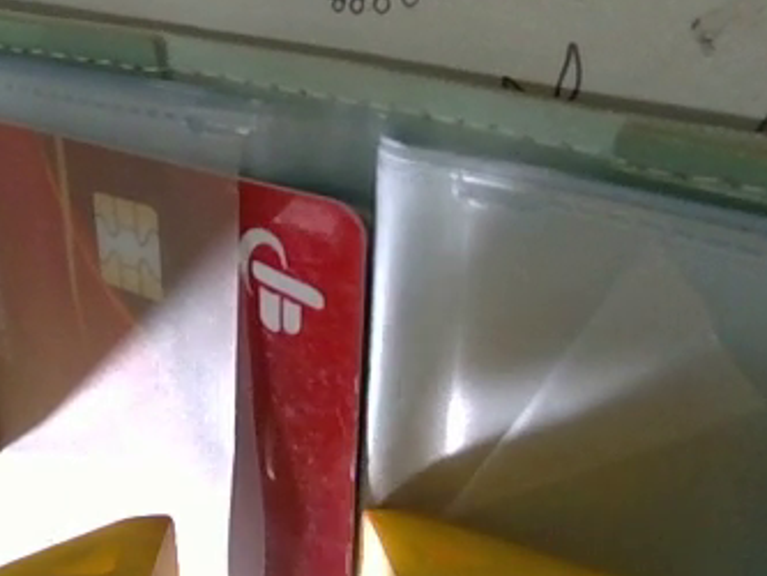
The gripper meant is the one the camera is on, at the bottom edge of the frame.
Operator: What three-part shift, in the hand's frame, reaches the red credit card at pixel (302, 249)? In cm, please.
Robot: 0.3 centimeters to the right, then 3.4 centimeters up, then 0.4 centimeters forward
